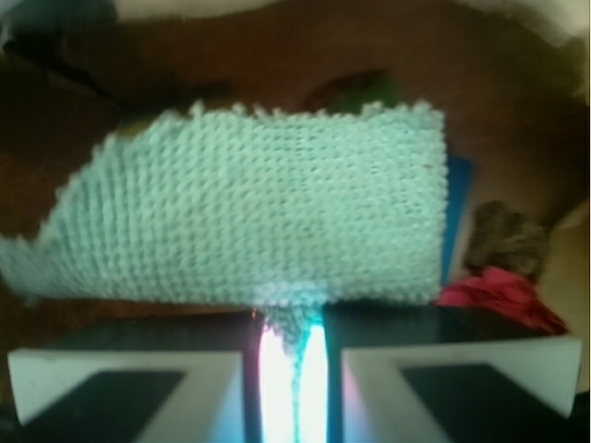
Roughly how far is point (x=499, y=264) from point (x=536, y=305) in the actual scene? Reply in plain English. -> They're about 2cm apart.
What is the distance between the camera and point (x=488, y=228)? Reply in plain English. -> I'd estimate 12cm.
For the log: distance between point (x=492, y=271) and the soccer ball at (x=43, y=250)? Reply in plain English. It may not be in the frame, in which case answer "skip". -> skip
